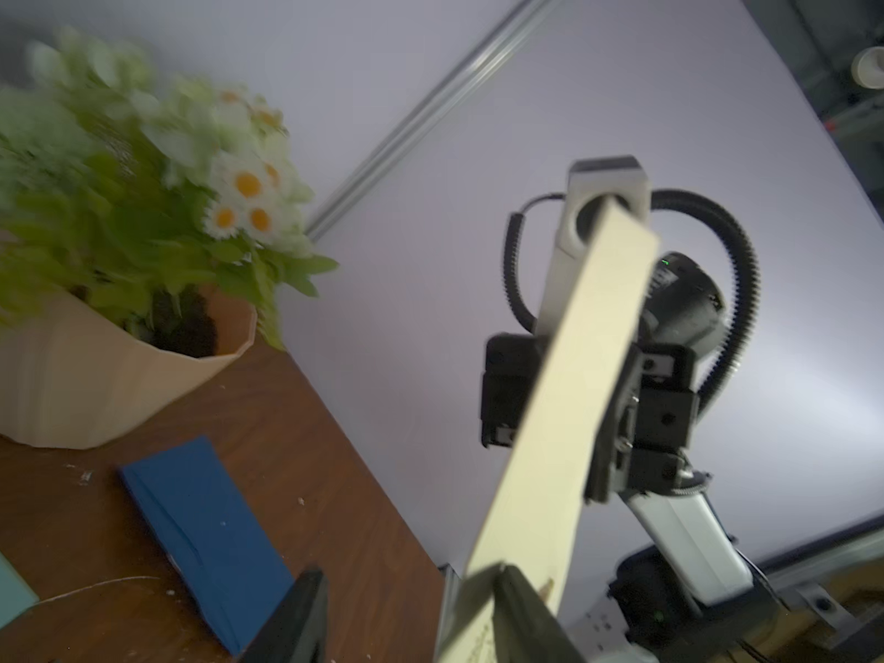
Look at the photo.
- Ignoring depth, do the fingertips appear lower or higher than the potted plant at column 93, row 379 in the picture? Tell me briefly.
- The fingertips are lower in the picture.
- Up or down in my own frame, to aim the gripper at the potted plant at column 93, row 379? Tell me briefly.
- Move the gripper down.
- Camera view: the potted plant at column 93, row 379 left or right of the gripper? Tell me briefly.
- My answer: left.
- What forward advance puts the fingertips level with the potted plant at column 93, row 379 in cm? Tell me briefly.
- I'd say 18.3 centimeters.
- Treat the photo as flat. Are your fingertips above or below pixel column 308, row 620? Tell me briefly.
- The fingertips appear above pixel column 308, row 620 in the photo.
